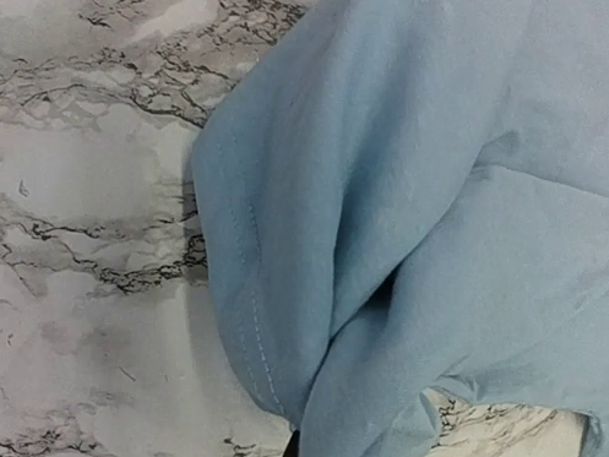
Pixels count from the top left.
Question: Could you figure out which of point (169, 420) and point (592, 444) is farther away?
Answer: Point (592, 444)

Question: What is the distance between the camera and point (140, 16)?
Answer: Around 0.157 meters

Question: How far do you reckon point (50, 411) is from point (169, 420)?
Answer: Around 0.058 meters

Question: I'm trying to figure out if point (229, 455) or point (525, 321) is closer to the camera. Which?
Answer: Point (229, 455)

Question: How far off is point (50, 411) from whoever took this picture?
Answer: Around 0.154 meters

